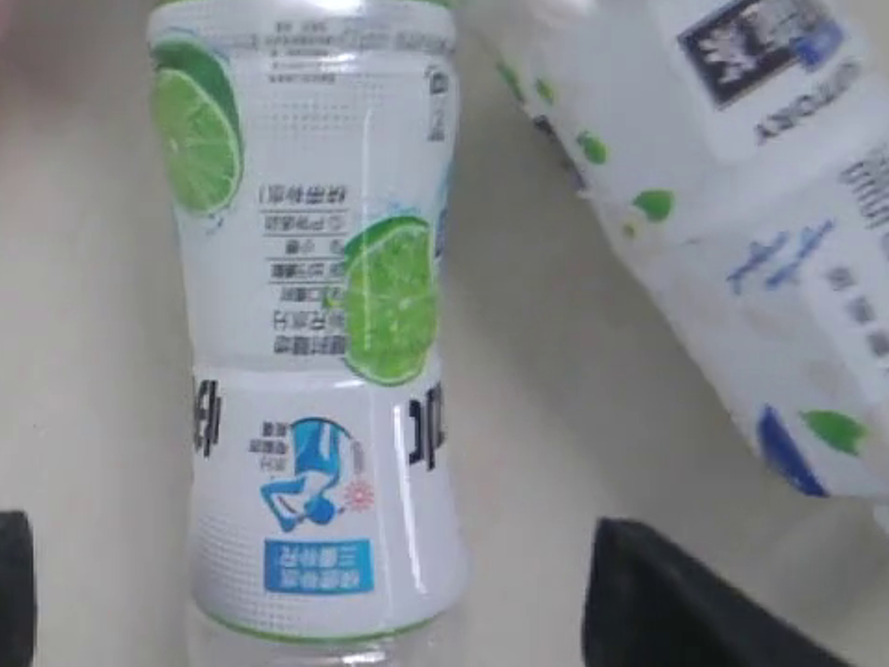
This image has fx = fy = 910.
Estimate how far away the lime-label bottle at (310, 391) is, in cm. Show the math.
True size ~ 5.6 cm
Edges: (192, 398), (442, 384)
Size in pixels = sqrt((442 - 192)**2 + (398 - 384)**2) = 250 px
Depth = focal length * true size / size in pixels = 910 * 5.6 / 250 = 20.4 cm
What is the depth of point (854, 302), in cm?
17.9
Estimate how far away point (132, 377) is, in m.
0.263
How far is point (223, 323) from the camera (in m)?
0.194
